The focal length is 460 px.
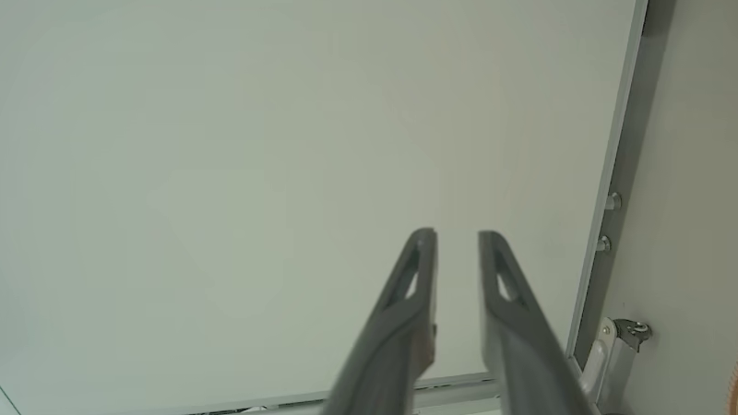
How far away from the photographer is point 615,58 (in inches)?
27.72

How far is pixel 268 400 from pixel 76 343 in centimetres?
39.6

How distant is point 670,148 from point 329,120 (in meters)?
0.590

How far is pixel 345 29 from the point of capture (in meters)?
0.703

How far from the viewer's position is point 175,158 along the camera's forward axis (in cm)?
78.2

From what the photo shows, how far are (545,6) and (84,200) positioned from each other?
796mm

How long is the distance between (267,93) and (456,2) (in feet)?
1.054

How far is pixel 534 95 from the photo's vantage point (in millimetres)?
739

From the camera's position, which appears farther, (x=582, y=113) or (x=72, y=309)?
(x=72, y=309)

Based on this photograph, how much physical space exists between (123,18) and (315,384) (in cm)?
77.2

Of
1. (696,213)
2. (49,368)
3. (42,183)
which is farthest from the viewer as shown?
(49,368)

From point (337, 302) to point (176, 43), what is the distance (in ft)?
1.711

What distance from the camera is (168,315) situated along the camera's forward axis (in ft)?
3.021

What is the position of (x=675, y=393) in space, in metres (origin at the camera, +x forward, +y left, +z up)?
(0.707, -0.550, -0.335)

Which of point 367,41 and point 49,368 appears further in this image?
point 49,368

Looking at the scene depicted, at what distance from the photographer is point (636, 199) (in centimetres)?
83.4

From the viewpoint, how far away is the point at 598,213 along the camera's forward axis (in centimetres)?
84.4

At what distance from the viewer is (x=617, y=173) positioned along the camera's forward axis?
0.904 m

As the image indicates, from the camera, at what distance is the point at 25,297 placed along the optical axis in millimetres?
883

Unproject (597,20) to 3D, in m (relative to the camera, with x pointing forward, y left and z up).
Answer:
(0.680, -0.359, 0.298)

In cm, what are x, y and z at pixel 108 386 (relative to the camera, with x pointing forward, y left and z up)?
(99.9, 54.5, -37.9)

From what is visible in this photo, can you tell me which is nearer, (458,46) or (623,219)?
(458,46)

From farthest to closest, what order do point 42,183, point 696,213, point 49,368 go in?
point 49,368 → point 42,183 → point 696,213
